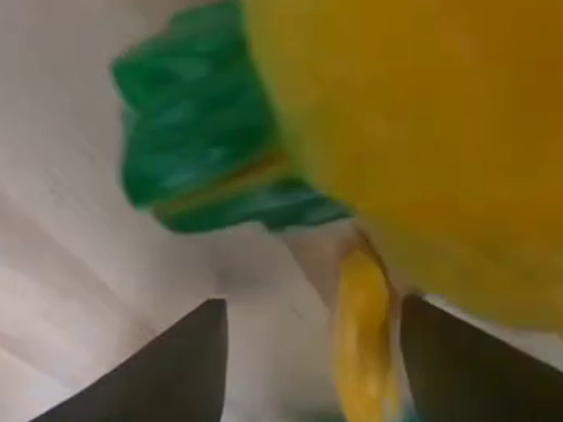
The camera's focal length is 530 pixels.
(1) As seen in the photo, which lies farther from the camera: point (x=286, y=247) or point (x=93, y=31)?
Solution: point (x=286, y=247)
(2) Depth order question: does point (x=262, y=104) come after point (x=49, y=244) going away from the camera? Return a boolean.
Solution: false
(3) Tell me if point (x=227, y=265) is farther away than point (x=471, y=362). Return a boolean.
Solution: true
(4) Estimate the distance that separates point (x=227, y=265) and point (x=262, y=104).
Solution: 4.6 cm
